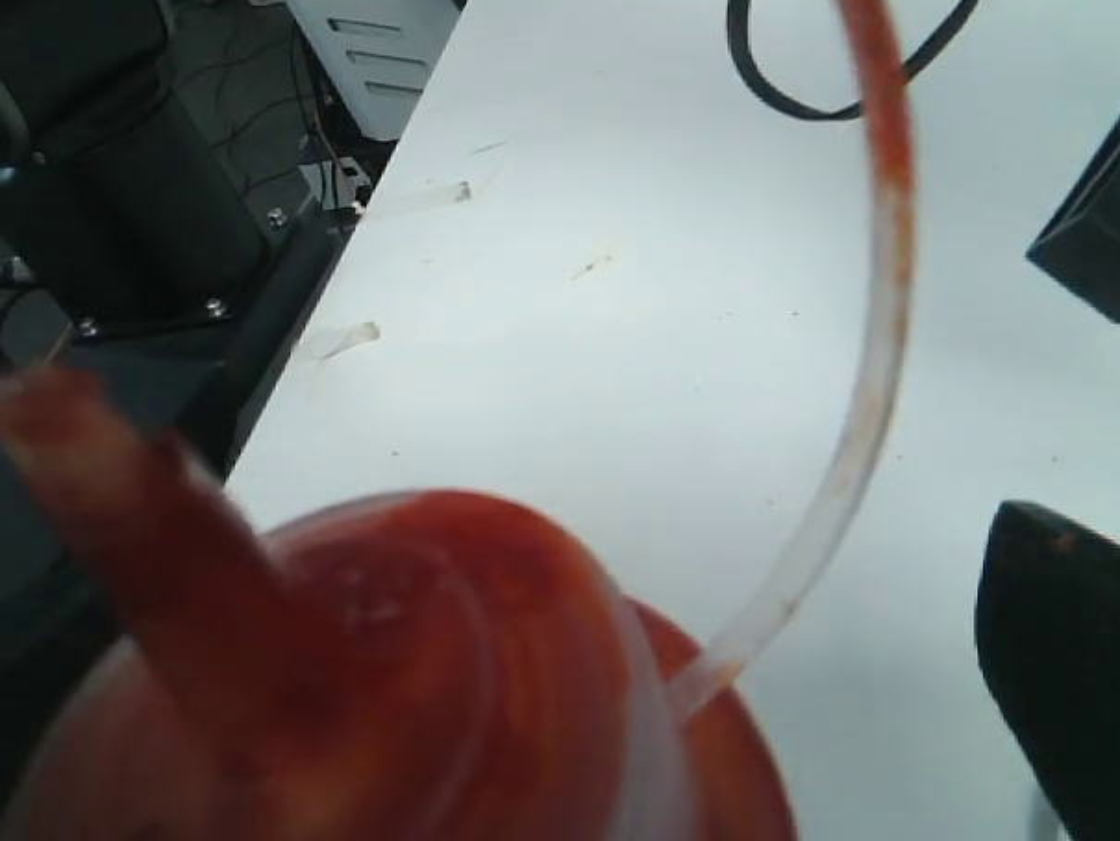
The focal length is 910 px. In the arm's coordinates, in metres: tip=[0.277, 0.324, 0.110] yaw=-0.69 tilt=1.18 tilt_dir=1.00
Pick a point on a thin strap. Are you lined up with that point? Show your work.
Thin strap: at (871, 378)
Where the gripper would land if lowered straight down: below the image
Gap right in the image ≈ 0.063 m
Gap up in the image ≈ 0.159 m
Image right, in the arm's axes = (cos(yaw), sin(yaw)) = (cos(-0.69), sin(-0.69)) = (0.771, -0.637)
Image up, in the arm's axes = (-sin(yaw), cos(yaw)) = (0.637, 0.771)
Move = gap right · image right + gap up · image up = 0.063 · (0.771, -0.637) + 0.159 · (0.637, 0.771) = (0.150, 0.082) m
Goal = tip + move = (0.277, 0.324) + (0.150, 0.082) = (0.427, 0.406) m
Distance to move = √(0.150² + 0.082²) = 0.171 m
Lined up (within 0.02 m)? 0.171 ≥ 0.02, so no
